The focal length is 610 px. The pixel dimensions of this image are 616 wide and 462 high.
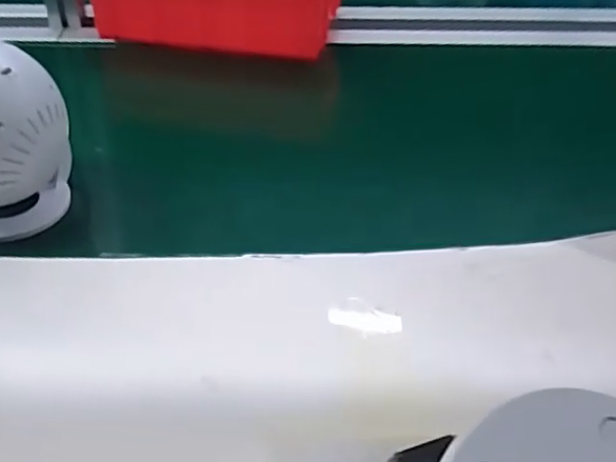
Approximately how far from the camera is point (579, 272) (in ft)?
1.409

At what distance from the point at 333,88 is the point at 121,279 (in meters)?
0.525

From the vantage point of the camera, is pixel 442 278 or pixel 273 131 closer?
pixel 442 278

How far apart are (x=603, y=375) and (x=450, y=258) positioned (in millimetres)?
120

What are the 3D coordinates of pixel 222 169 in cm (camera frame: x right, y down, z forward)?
(-13.2, -9.3, 93.9)

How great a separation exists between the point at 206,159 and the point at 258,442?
0.661 meters

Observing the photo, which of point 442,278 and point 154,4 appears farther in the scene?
point 154,4

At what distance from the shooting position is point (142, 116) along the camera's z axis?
2.876 ft

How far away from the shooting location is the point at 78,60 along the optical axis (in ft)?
2.635

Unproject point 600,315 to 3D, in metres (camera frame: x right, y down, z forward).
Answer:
(0.185, 0.054, 0.402)

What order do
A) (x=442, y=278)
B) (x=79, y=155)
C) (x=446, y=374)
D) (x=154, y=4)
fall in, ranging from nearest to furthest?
(x=446, y=374)
(x=442, y=278)
(x=154, y=4)
(x=79, y=155)

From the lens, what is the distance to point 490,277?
42.4cm

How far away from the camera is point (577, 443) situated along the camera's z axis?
0.170 m

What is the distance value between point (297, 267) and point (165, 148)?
0.548m

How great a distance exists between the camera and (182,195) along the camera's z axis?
3.121ft

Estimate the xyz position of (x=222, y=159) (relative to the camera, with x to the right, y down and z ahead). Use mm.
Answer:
(-131, -108, 931)

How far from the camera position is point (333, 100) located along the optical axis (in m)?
0.861

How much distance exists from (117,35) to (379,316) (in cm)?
50.5

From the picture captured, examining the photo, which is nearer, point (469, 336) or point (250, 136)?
point (469, 336)

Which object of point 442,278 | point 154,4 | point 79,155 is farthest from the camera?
point 79,155

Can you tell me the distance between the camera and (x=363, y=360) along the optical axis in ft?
1.219

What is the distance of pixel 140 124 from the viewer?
88.4 centimetres

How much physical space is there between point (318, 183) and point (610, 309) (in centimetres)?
57.5
